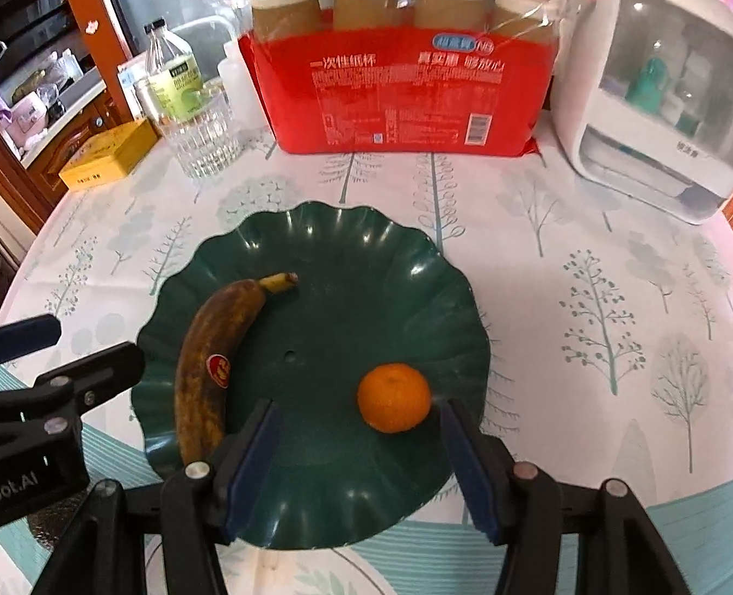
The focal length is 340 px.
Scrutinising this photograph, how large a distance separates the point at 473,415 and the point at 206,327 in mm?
171

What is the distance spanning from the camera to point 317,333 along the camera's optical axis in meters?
0.221

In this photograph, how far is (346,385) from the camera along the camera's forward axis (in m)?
0.202

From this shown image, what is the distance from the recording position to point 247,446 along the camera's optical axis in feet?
0.273

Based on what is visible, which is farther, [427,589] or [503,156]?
[503,156]

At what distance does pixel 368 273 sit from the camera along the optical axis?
241 millimetres

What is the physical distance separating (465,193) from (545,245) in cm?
8.9

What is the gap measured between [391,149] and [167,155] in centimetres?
32.3

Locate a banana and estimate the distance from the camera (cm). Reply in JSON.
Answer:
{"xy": [207, 368], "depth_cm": 18.3}

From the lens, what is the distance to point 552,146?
1.097ft

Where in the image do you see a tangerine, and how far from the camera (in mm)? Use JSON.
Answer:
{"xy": [395, 398], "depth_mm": 167}

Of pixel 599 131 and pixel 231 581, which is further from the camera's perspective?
pixel 599 131

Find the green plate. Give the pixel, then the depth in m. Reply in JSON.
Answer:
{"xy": [337, 249], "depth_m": 0.251}

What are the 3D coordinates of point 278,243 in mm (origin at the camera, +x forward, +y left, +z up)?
(255, 69, 43)

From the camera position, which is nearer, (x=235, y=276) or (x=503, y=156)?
(x=235, y=276)

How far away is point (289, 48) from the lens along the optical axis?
0.213m

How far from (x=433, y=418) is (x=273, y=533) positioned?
0.373 ft

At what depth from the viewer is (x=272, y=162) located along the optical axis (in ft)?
1.118

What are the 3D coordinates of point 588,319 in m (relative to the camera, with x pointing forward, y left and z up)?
(0.220, -0.175, -0.015)

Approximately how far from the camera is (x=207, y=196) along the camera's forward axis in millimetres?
322
